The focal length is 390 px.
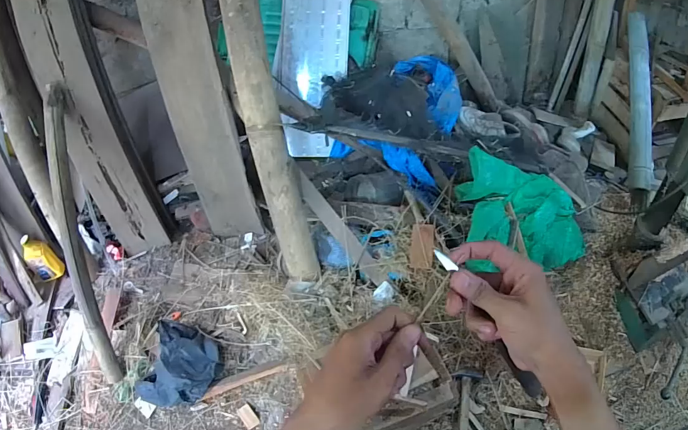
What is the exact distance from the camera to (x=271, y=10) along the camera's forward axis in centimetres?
113.7

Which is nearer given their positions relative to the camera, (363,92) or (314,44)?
(363,92)

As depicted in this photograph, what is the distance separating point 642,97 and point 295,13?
117.1cm

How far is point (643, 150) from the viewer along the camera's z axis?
0.946 meters

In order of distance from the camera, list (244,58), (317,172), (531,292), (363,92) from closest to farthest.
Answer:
(531,292)
(244,58)
(363,92)
(317,172)

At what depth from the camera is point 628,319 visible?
2.464ft

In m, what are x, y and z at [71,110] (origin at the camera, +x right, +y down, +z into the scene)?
(-0.744, -0.285, 0.835)

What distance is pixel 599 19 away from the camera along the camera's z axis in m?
1.077

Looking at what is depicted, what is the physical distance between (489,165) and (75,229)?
106.6cm

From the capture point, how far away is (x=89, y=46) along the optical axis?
0.802m

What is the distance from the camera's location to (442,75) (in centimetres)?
125.4

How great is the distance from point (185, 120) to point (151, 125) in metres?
0.318

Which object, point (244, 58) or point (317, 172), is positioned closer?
point (244, 58)

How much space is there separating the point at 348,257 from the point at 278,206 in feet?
0.736

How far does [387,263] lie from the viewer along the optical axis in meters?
0.964

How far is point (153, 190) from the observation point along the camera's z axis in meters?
1.104

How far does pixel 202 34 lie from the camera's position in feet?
2.631

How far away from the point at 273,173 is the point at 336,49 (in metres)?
0.523

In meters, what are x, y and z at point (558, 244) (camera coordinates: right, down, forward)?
(0.537, 0.072, 0.866)

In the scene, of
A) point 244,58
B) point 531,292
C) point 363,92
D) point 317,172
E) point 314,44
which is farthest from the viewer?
point 317,172

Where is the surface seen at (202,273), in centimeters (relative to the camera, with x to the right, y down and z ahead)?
(-41.7, 16.8, 107.8)

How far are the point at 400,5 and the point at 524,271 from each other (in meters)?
1.229
